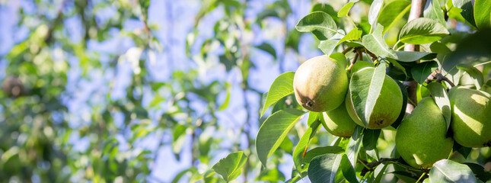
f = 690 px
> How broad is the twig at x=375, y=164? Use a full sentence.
The physical width of the twig at x=375, y=164 comes out to 0.7 cm.
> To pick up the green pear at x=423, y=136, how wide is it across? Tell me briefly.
Edge to edge, the green pear at x=423, y=136 spans 6.4 cm.
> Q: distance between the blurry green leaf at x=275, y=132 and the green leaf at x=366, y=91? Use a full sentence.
The estimated distance from the green leaf at x=366, y=91 to the blurry green leaf at x=275, y=132 is 14.4 cm.
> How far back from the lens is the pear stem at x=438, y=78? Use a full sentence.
The camera's distance to the pear stem at x=438, y=78 comes out to 81.5 cm.
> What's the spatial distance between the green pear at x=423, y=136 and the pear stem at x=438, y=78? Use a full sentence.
Measured in 3D, the distance from the green pear at x=423, y=136 to the pear stem at x=438, y=78 is 9.4 cm.
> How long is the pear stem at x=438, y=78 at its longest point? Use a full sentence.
The maximum extent of the pear stem at x=438, y=78 is roughly 3.4 cm.
